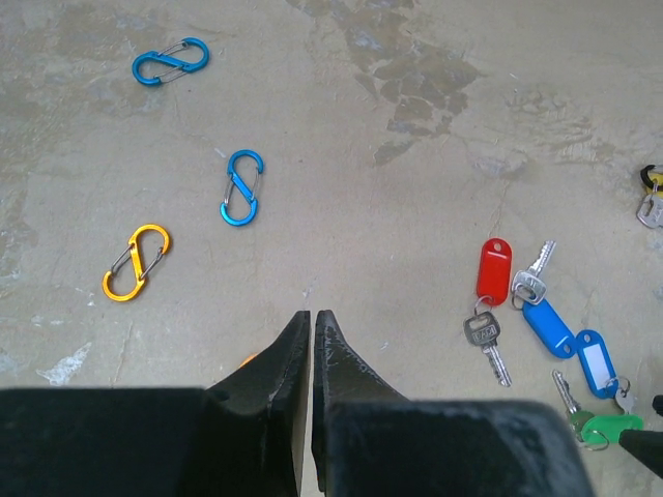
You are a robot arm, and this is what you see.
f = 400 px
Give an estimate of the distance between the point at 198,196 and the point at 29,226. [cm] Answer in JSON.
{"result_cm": 10.0}
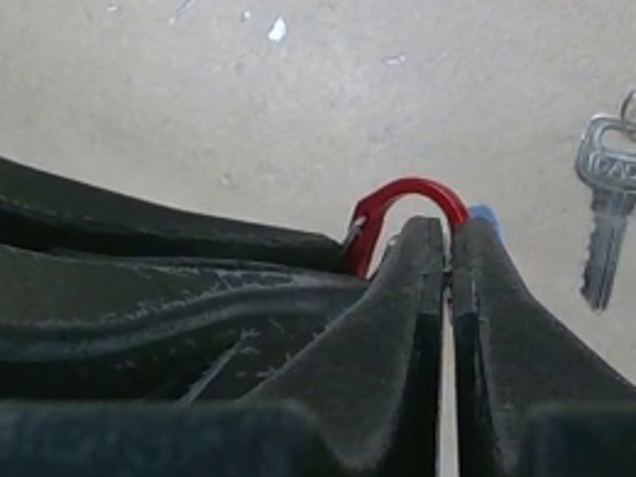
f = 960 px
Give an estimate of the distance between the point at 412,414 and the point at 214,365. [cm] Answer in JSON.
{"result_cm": 7.6}
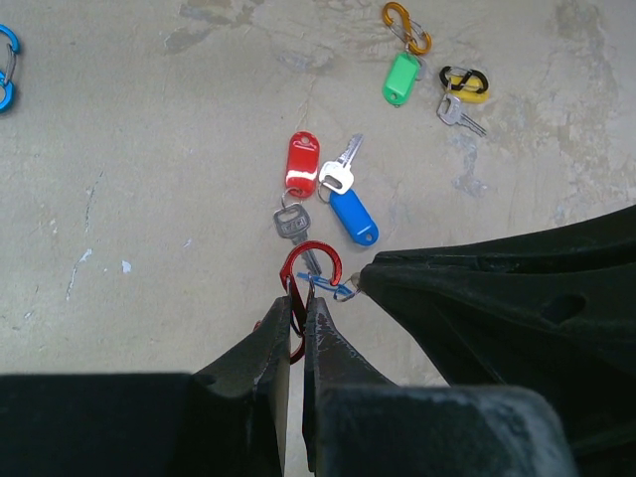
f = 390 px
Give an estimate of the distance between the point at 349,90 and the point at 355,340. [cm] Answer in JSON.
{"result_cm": 18.8}
